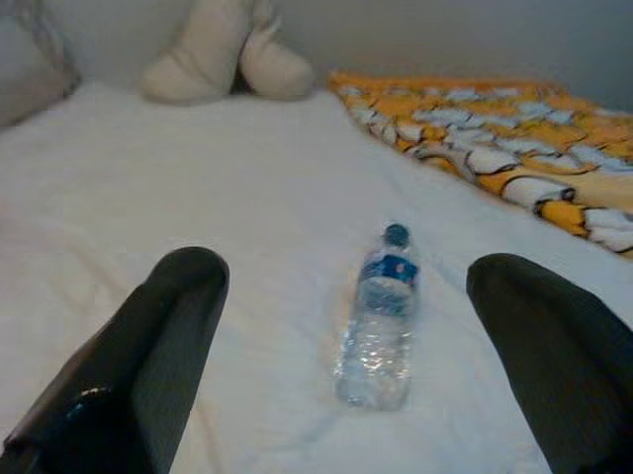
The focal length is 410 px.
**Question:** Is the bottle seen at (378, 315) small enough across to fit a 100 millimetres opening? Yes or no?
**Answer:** Yes.

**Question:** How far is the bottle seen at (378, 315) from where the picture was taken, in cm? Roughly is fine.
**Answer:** Approximately 39 centimetres.

